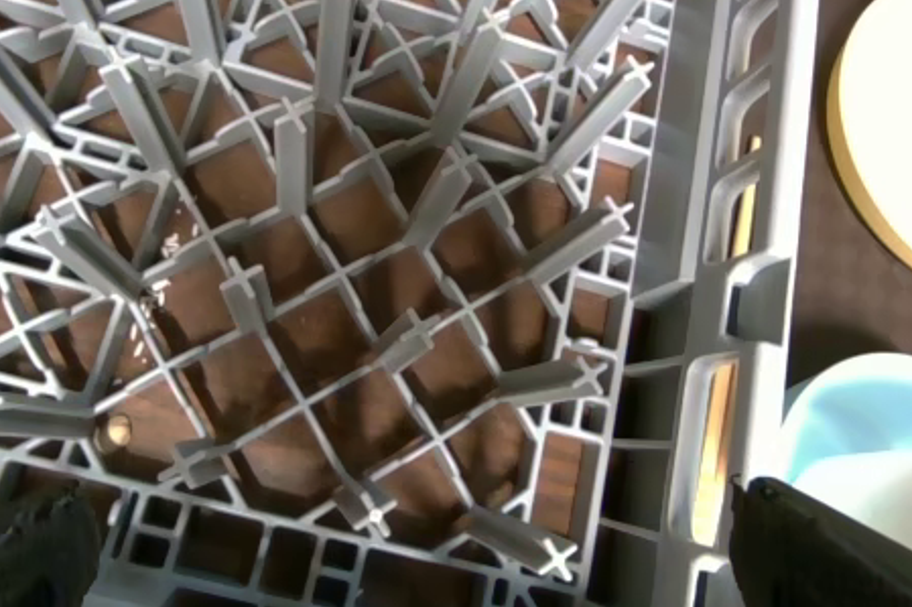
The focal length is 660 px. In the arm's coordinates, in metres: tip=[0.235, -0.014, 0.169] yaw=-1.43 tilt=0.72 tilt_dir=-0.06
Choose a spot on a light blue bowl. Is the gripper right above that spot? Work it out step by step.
Light blue bowl: pixel (886, 402)
Where the gripper would land: (327, 474)
Error right in the picture ≈ 0.228 m
Error up in the picture ≈ 0.030 m
Picture right, in the arm's axes = (cos(yaw), sin(yaw)) = (cos(-1.43), sin(-1.43)) = (0.140, -0.990)
Picture up, in the arm's axes = (-sin(yaw), cos(yaw)) = (0.990, 0.140)
Move = error right · picture right + error up · picture up = 0.228 · (0.140, -0.990) + 0.030 · (0.990, 0.140) = (0.062, -0.222) m
Target = tip + move = (0.235, -0.014) + (0.062, -0.222) = (0.297, -0.236) m
Length of the move = √(0.062² + (-0.222)²) = 0.230 m
Lined up (within 0.02 m)? 0.230 ≥ 0.02, so no
